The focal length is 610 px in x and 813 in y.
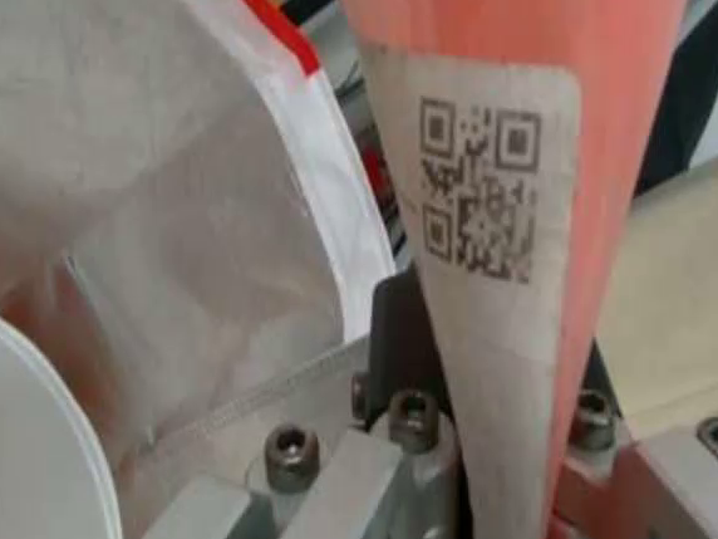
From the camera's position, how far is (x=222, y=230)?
13.17 inches

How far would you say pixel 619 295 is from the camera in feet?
2.616

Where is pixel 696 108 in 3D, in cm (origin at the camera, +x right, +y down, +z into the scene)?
(79.2, -28.4, 135.4)

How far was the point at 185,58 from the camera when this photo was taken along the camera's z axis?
0.272 metres

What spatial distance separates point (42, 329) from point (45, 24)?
16.6 centimetres

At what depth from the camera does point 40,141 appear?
305mm

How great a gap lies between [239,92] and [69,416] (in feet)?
0.539

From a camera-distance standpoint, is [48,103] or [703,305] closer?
[48,103]

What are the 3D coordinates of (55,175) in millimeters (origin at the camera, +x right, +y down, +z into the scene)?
(-153, -36, 320)

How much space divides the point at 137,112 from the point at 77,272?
0.104m

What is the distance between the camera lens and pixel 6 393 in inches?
12.77

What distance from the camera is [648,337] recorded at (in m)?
0.780

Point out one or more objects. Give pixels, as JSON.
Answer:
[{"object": "red cup", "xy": [521, 4]}]

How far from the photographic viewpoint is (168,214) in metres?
0.337

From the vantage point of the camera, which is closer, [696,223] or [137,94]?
[137,94]

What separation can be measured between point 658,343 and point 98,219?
2.278 ft

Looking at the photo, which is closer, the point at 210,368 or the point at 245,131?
the point at 245,131

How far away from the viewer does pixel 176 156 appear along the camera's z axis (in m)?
0.315
